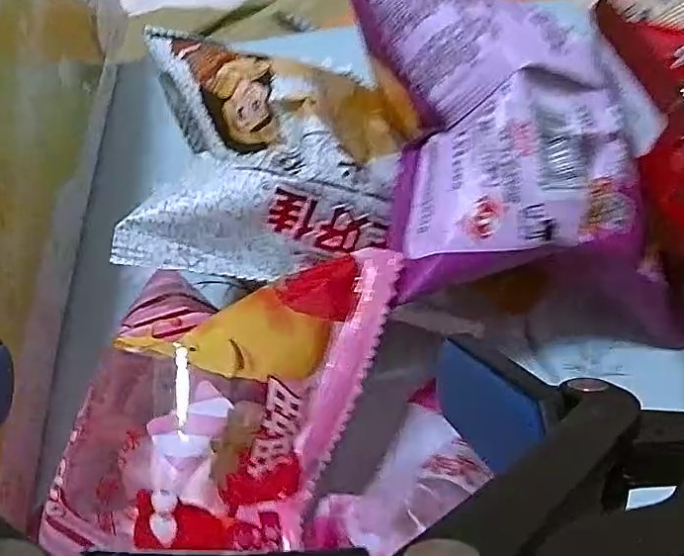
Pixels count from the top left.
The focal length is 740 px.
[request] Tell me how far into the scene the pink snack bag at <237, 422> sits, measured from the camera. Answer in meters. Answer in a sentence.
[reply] Measured from the camera, the pink snack bag at <237, 422> is 0.171 m away.
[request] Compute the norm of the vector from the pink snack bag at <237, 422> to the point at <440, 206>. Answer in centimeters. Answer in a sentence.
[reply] distance from the pink snack bag at <237, 422> to the point at <440, 206> is roughly 7.9 cm
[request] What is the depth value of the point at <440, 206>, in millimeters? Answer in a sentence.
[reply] Relative to the camera, the point at <440, 206> sits at a depth of 200 mm.
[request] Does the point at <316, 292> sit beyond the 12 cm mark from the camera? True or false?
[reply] True.
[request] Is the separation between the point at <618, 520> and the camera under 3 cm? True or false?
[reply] False.
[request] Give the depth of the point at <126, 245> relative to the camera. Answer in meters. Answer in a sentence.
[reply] The point at <126, 245> lies at roughly 0.195 m from the camera.
